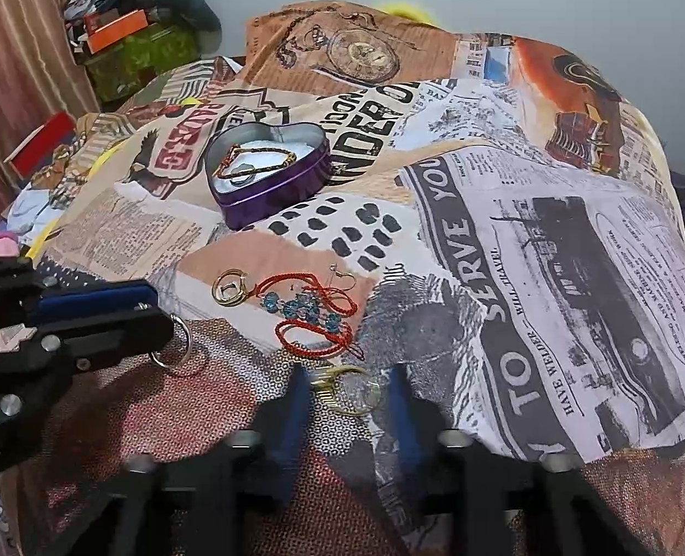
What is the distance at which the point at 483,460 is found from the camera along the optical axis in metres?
0.07

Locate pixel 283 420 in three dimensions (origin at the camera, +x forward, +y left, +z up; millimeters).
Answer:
(85, 16, -38)

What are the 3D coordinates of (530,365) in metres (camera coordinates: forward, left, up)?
(0.125, -0.080, -0.037)

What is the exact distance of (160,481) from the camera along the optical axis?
5.9cm

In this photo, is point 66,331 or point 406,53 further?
point 406,53

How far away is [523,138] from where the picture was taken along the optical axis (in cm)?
29.9

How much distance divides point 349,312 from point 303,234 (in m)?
0.05

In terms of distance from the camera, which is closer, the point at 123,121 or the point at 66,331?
the point at 66,331

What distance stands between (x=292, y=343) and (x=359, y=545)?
81 mm

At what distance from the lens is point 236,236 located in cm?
18.0

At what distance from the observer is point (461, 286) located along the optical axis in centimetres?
15.5

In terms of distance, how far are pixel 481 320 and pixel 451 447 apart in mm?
79

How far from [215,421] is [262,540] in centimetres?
4.7

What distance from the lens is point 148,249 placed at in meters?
0.23

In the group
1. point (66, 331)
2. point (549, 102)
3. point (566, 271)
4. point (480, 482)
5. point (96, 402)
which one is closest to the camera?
point (480, 482)

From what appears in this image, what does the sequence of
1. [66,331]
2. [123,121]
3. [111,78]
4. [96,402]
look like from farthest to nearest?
[111,78], [123,121], [96,402], [66,331]

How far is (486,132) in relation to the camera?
0.25 metres

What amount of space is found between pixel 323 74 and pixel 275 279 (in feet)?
1.49

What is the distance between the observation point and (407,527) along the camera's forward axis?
2.98 inches

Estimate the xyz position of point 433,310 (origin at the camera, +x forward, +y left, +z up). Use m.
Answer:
(0.142, -0.039, -0.014)

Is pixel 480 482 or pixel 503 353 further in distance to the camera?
pixel 503 353

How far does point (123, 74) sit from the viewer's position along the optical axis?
3.662 ft

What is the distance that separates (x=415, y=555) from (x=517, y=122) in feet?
1.33
